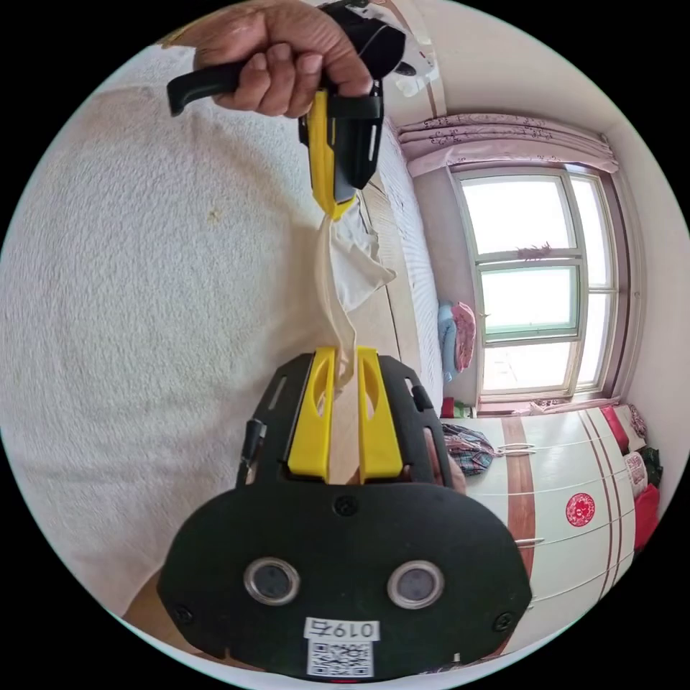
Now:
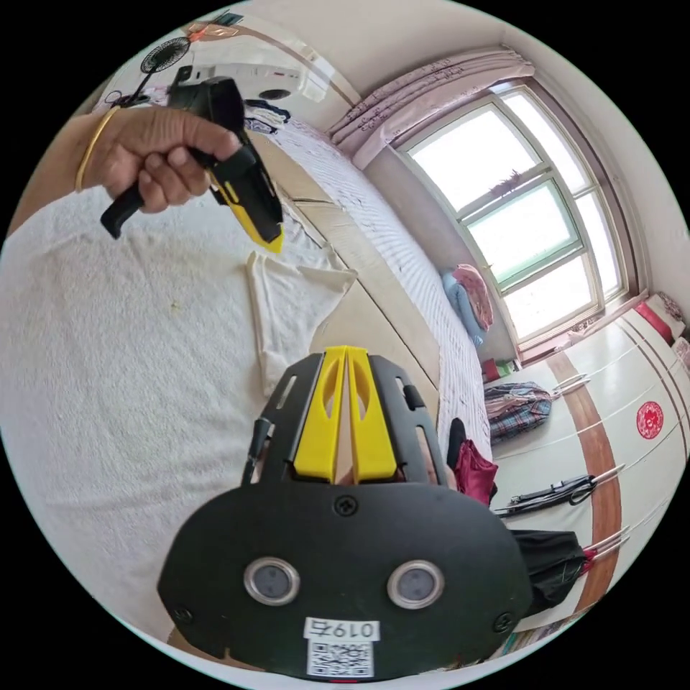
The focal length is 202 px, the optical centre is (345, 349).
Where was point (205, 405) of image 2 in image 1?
[211, 363]
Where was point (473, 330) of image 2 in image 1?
[448, 366]
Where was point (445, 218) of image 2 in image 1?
[466, 255]
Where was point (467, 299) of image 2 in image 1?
[454, 336]
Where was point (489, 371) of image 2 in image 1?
[446, 408]
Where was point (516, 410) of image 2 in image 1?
[459, 452]
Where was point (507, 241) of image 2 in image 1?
[511, 300]
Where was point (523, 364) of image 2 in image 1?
[479, 414]
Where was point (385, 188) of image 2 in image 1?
[425, 204]
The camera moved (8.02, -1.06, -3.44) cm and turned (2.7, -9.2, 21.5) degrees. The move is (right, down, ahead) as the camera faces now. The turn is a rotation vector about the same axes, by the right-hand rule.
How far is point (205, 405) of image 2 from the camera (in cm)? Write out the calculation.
Same point in image 1: (211, 363)
Lens distortion: too large to triangulate
Depth by eye ≈ 17.7 cm
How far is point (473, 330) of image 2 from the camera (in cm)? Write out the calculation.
Same point in image 1: (448, 366)
Lens distortion: too large to triangulate
Depth by eye ≈ 180.2 cm
